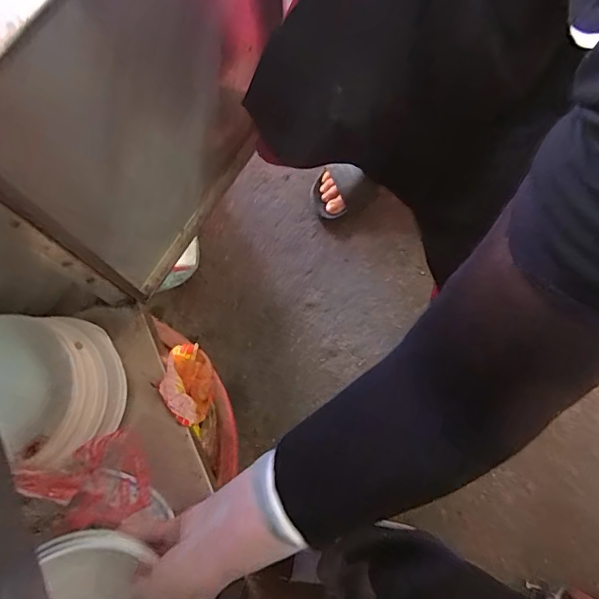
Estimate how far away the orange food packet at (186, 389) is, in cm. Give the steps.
Opposite edges: (188, 342), (189, 427)
Actual size ≈ 11.9 cm
Size in the image = sqrt((189 - 188)^2 + (427 - 342)^2) = 85 px
Focal length ≈ 470 px
Distance = focal length * actual size / size in the image = 470 * 11.9 / 85 = 65.8 cm
